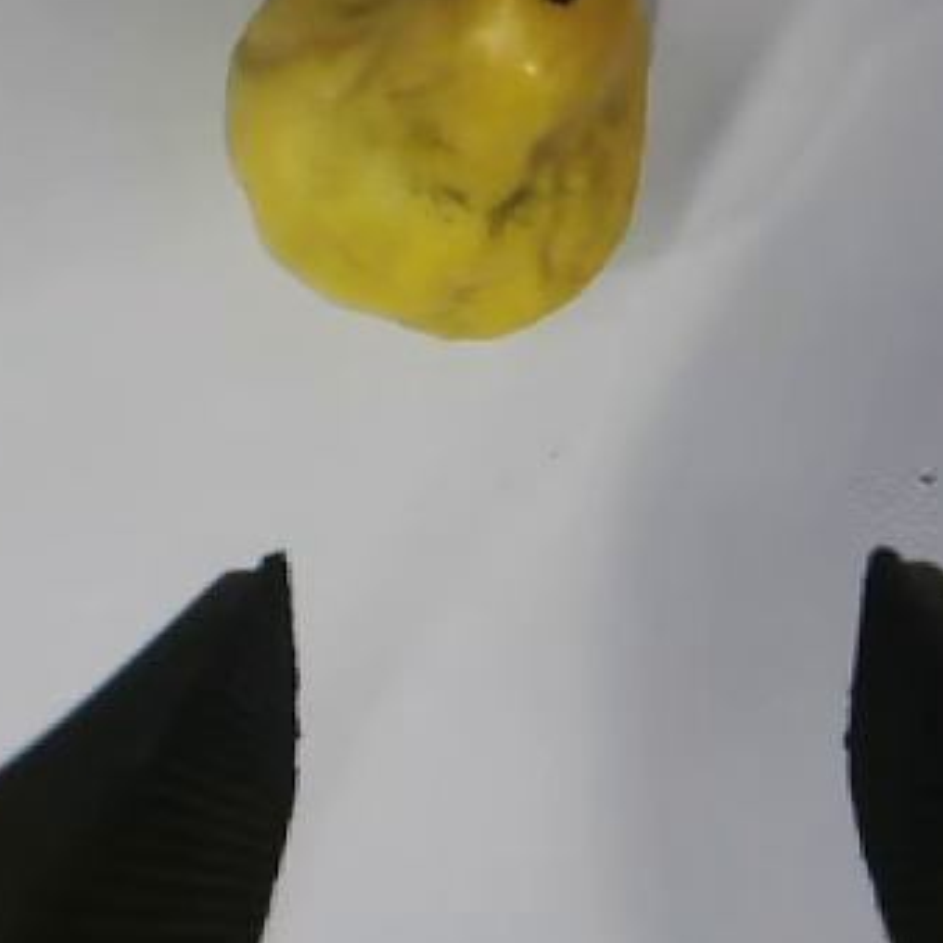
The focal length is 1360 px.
in the cam frame, jaws up or down toward the pear -> up
How far in the gripper's pointing direction does the pear lie beyond the fingertips? -> 8 cm
is the gripper right of the pear
(yes/no) -> yes
